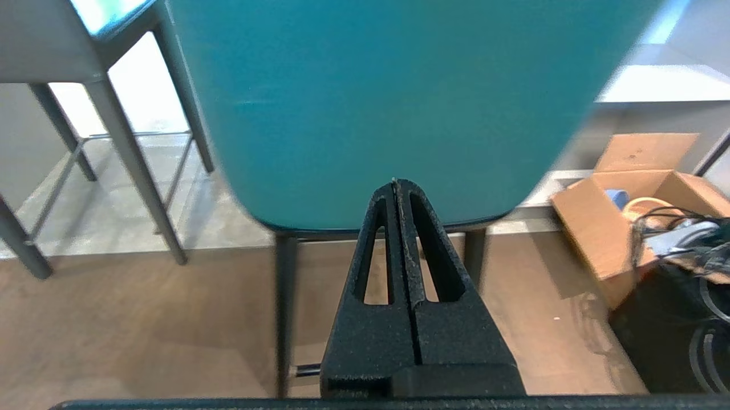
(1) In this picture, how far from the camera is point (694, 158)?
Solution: 104.5 centimeters.
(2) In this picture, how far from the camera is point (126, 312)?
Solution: 90.2 centimeters.
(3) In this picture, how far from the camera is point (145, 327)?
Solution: 88.0 centimeters.
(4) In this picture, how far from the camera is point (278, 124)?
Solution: 27.0 centimeters.
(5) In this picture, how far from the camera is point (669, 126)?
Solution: 111.9 centimeters.
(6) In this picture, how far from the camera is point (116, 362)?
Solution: 81.7 centimeters.
